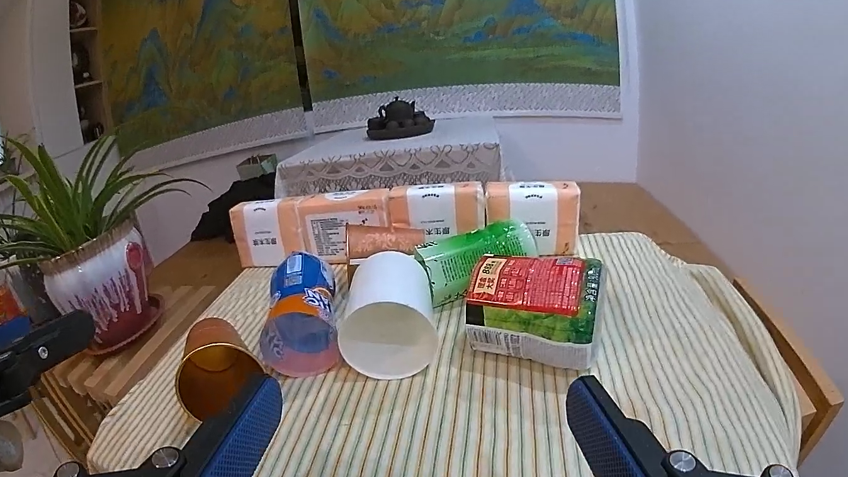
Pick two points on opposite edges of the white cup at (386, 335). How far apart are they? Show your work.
Physical size ≈ 10.9 cm
Endpoints: (374, 255), (394, 379)
Size in the image = sqrt((394 - 374)^2 + (379 - 255)^2) = 126 px
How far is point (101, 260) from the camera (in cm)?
34.0
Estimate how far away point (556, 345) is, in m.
0.26
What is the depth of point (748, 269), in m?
0.82
